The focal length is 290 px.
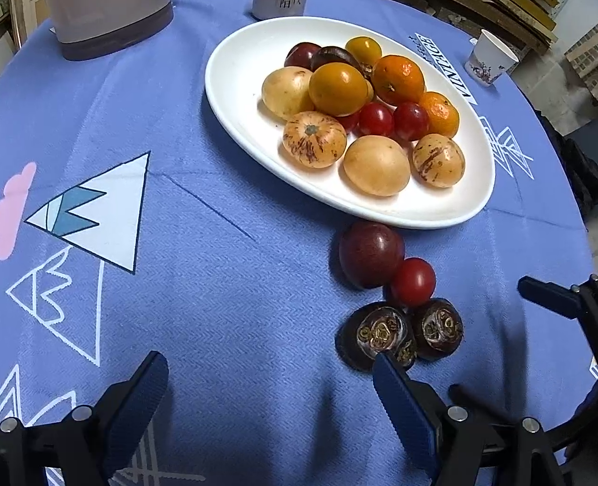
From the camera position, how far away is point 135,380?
0.079 m

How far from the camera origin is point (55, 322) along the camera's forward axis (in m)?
0.131

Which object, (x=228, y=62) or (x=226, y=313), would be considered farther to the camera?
(x=228, y=62)

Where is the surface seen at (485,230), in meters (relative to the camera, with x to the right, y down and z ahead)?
(0.171, -0.016, 0.227)

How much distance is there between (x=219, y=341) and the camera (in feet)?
0.498

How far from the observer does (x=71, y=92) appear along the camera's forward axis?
0.198 m

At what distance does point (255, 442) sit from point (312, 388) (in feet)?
0.152

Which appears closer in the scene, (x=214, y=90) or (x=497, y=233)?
(x=214, y=90)

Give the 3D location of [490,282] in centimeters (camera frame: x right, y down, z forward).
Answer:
(16.5, 2.9, 20.9)

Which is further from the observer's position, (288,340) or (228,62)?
(228,62)

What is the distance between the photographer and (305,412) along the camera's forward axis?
0.480 ft

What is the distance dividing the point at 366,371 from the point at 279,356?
5.4 cm

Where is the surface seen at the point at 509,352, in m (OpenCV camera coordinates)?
(0.186, 0.087, 0.191)

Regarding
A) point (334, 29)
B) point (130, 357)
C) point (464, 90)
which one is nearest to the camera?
point (130, 357)

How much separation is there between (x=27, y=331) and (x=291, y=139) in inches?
8.57

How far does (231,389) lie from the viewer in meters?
0.143

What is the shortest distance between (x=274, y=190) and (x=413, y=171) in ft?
0.372

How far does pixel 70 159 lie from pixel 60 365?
0.515 feet

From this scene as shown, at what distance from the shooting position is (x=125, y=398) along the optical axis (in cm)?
7.0

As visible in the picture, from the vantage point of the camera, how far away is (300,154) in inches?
6.85

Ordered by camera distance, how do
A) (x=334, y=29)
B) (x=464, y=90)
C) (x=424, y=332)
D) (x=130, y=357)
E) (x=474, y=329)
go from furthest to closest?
(x=464, y=90)
(x=334, y=29)
(x=474, y=329)
(x=424, y=332)
(x=130, y=357)

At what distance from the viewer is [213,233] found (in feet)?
0.572

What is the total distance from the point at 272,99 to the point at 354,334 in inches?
6.40
